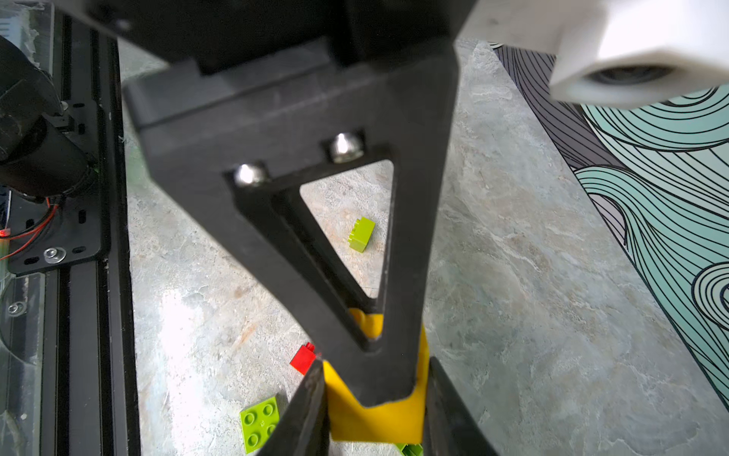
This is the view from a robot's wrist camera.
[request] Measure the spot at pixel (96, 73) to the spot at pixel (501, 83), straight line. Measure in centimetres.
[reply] around 68.6 centimetres
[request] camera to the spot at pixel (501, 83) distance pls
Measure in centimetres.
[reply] around 54.3 centimetres
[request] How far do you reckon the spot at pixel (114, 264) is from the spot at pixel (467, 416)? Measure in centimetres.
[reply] around 36.2 centimetres
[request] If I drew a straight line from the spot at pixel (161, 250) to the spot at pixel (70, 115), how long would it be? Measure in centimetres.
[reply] around 20.1 centimetres
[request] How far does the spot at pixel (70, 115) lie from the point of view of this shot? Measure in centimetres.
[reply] around 31.0 centimetres
